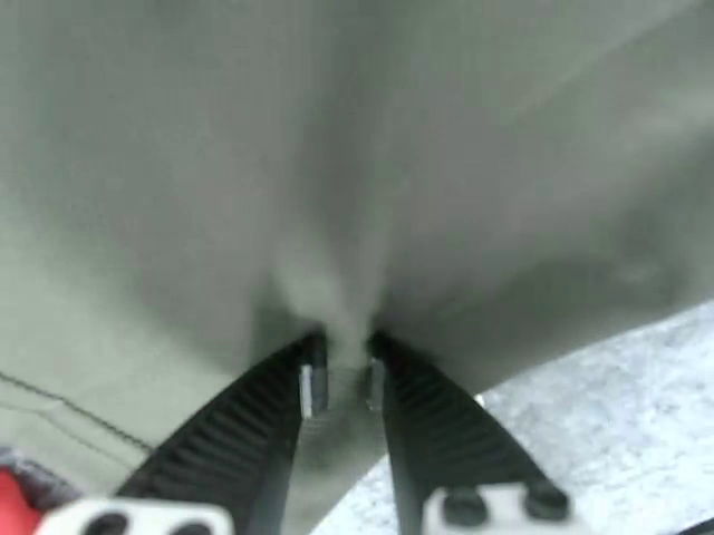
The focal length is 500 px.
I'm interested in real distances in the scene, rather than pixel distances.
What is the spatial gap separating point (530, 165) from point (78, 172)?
3.30 inches

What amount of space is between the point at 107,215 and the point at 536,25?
0.08 m

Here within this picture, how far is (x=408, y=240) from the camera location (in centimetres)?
10.5

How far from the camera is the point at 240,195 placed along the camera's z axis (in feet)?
0.32

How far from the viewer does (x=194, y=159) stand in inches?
3.61

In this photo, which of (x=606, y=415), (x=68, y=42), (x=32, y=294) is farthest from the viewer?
(x=606, y=415)

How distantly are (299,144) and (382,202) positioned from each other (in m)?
0.02

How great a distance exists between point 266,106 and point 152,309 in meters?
0.05

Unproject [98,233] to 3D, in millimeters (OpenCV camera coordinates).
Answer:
(-49, -7, 98)

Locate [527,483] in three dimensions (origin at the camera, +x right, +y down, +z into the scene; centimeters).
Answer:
(2.8, 3.4, 8.1)

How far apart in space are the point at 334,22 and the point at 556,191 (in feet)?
0.18

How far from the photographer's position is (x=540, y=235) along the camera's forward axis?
0.11 metres

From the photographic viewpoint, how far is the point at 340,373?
0.12 meters

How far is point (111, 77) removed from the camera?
0.269 feet

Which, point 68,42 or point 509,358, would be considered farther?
point 509,358

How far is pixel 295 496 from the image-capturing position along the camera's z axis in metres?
0.15

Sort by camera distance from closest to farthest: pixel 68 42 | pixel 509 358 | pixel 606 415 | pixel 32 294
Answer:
pixel 68 42, pixel 32 294, pixel 509 358, pixel 606 415

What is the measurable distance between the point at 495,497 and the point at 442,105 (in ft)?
0.22

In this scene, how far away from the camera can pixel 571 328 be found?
12.1 cm

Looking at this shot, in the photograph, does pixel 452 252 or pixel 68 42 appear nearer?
pixel 68 42

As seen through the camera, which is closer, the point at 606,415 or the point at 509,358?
the point at 509,358

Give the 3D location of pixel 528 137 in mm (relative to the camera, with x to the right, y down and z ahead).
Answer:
(33, -24, 95)

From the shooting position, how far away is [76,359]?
0.368 ft
